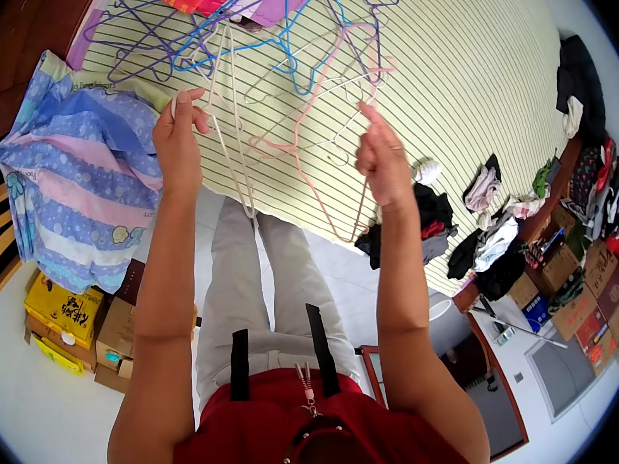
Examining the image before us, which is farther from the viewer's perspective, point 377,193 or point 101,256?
point 101,256

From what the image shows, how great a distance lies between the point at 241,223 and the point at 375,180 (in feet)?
1.740

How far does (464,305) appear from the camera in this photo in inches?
47.36

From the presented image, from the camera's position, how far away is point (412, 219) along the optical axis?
0.318 metres

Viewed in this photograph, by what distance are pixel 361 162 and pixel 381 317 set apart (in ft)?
0.802

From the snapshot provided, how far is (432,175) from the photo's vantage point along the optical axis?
66.3 centimetres

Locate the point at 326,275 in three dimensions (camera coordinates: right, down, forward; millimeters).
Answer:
(107, 267, 1456)

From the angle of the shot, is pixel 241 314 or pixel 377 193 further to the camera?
pixel 241 314

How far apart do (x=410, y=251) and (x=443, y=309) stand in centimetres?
210.2

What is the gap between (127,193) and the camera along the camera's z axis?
50.4 centimetres

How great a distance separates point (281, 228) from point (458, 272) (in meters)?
0.957

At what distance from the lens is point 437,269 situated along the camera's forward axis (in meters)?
1.078

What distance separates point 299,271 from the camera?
0.635 metres

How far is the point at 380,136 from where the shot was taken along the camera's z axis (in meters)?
0.289

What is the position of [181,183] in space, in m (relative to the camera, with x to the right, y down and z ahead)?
(-0.145, -0.054, 0.237)

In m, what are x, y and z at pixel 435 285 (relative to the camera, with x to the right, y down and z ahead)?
(0.703, 0.300, 1.166)

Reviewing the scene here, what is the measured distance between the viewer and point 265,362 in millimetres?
381

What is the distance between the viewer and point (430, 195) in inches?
28.52

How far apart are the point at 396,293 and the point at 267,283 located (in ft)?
1.396

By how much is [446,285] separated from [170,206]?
1.383 meters
